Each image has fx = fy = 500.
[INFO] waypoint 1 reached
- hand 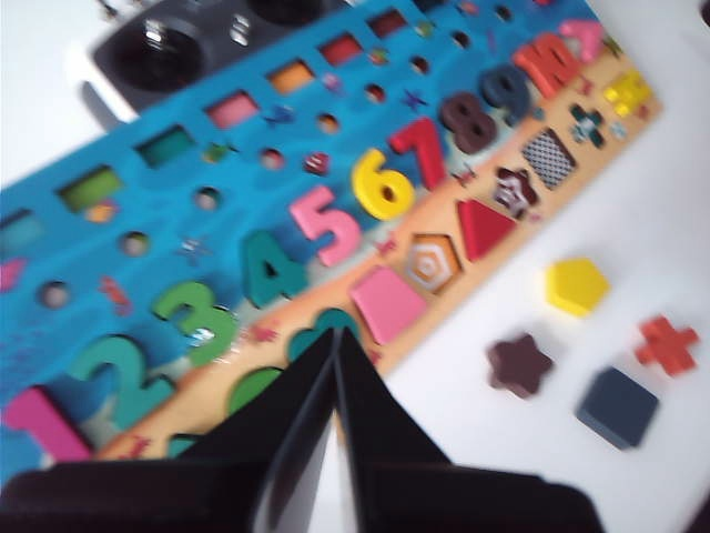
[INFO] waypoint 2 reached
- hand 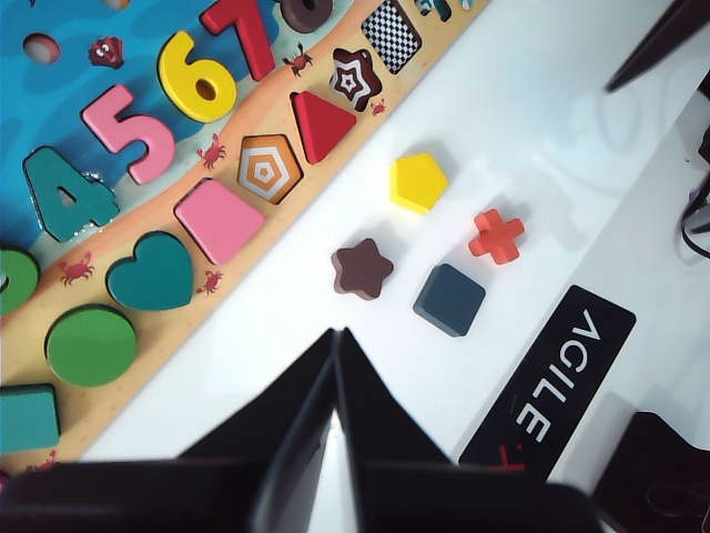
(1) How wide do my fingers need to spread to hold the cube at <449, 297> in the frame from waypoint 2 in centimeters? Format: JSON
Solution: {"result_cm": 3.4}
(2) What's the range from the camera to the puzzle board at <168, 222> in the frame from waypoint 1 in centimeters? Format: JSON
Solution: {"result_cm": 23.4}
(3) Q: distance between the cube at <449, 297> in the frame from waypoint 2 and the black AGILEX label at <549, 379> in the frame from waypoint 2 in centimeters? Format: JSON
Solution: {"result_cm": 12.2}
